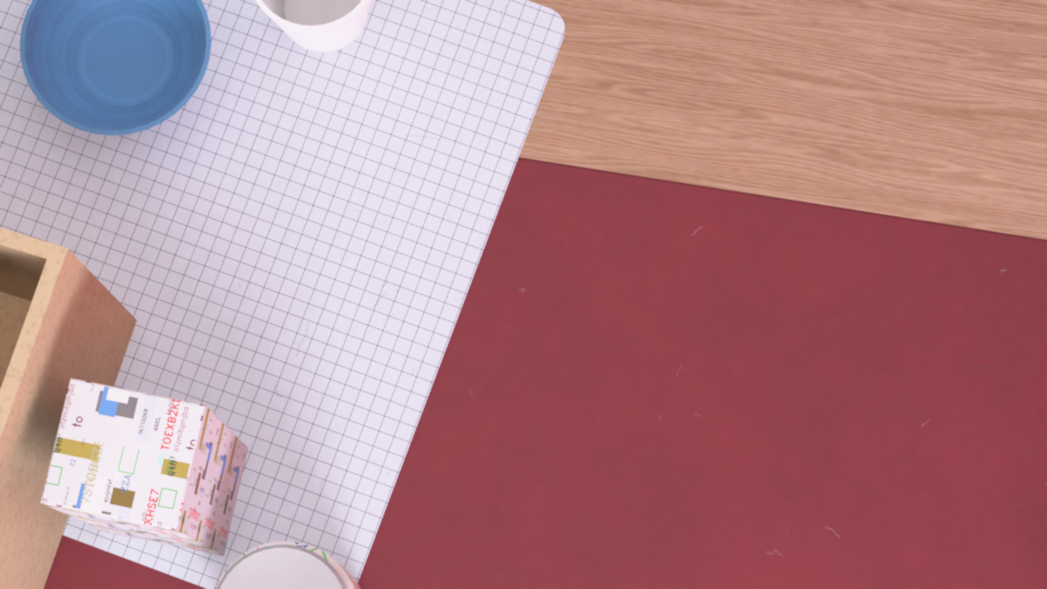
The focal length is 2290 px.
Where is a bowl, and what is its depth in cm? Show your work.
Location: (114, 60)
Edges: (22, 67), (206, 67)
Span in pixels = 206 - 22 = 184 px
Actual span ≈ 11.2 cm
Depth = focal length × actual span / span in pixels = 2290 × 11.2 / 184 = 139.4 cm
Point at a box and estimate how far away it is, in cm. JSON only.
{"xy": [145, 467], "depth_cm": 119.7}
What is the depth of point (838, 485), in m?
1.395
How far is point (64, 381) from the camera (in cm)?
127.5
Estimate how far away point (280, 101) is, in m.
1.436
